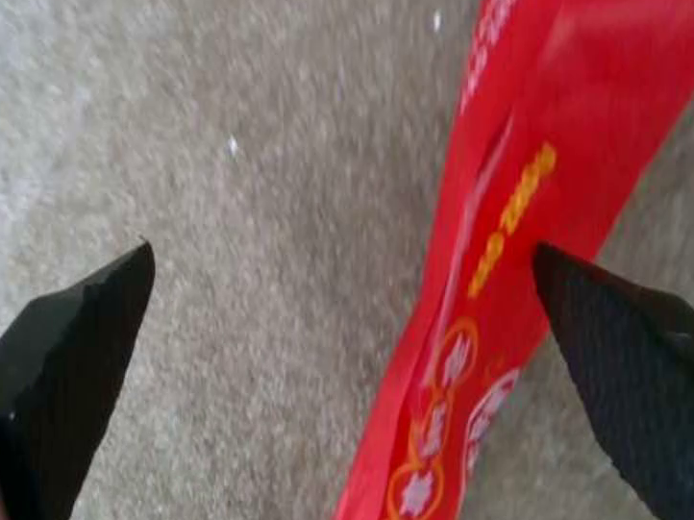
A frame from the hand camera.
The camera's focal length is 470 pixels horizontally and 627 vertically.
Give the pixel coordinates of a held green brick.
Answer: I don't see a held green brick.
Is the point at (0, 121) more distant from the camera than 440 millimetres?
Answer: no
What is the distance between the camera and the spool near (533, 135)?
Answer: I can't see the spool here.
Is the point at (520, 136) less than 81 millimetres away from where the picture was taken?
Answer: no
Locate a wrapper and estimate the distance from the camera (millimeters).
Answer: (509, 254), 125 millimetres
